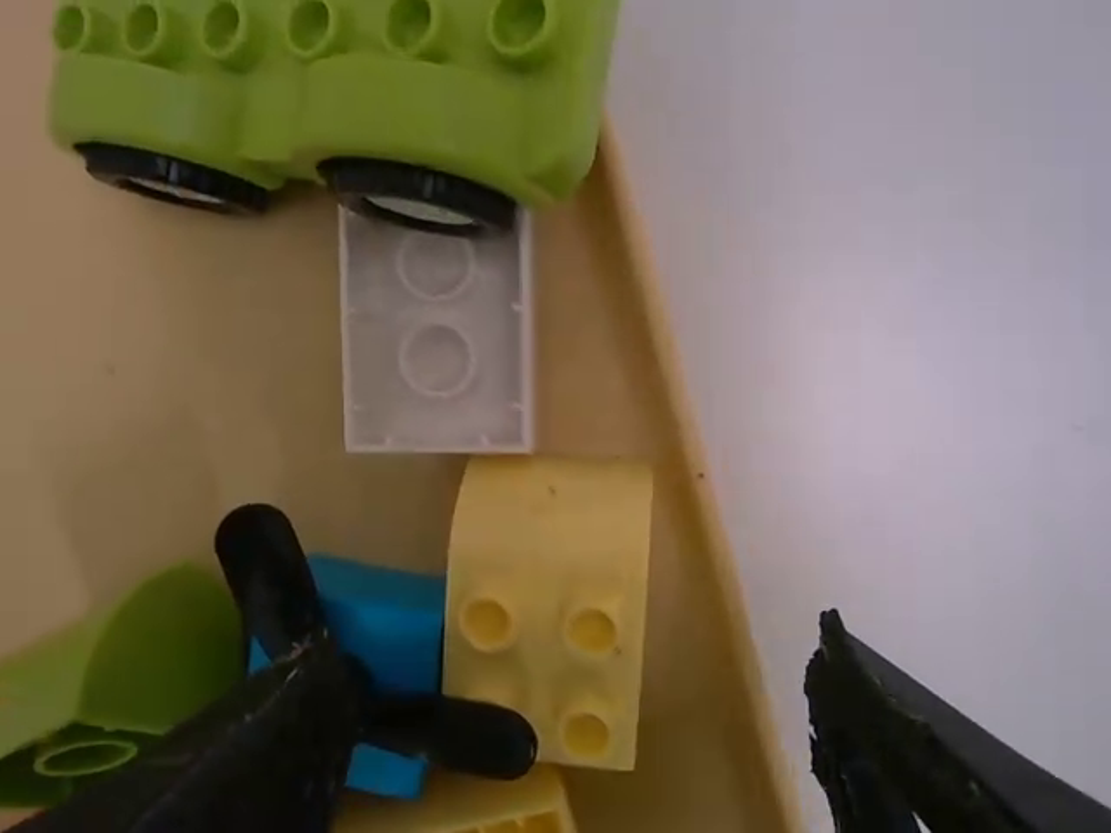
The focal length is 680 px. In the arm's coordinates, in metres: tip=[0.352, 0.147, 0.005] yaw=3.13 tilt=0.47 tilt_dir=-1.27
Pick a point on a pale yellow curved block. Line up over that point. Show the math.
Pale yellow curved block: pixel (556, 563)
Where the gripper would land: (582, 647)
Error right in the image ≈ -0.004 m
Error up in the image ≈ 0.012 m
Image right, in the arm's axes = (cos(yaw), sin(yaw)) = (cos(3.13), sin(3.13)) = (-1.000, 0.012)
Image up, in the arm's axes = (-sin(yaw), cos(yaw)) = (-0.012, -1.000)
Move = error right * image right + error up * image up = -0.004 * (-1.000, 0.012) + 0.012 * (-0.012, -1.000) = (0.004, -0.012) m
Goal = tip + move = (0.352, 0.147) + (0.004, -0.012) = (0.356, 0.135) m
Distance to move = sqrt(0.004^2 + (-0.012)^2) = 0.013 m
Lined up already (within 0.02 m)? 0.013 < 0.02, so yes
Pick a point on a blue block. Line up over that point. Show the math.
Blue block: pixel (396, 627)
Where the gripper would land: (582, 647)
Error right in the image ≈ -0.027 m
Error up in the image ≈ 0.004 m
Image right, in the arm's axes = (cos(yaw), sin(yaw)) = (cos(3.13), sin(3.13)) = (-1.000, 0.012)
Image up, in the arm's axes = (-sin(yaw), cos(yaw)) = (-0.012, -1.000)
Move = error right * image right + error up * image up = -0.027 * (-1.000, 0.012) + 0.004 * (-0.012, -1.000) = (0.027, -0.004) m
Goal = tip + move = (0.352, 0.147) + (0.027, -0.004) = (0.379, 0.143) m
Distance to move = sqrt(0.027^2 + (-0.004)^2) = 0.027 m
Lined up already (within 0.02 m)? 0.027 >= 0.02, so no
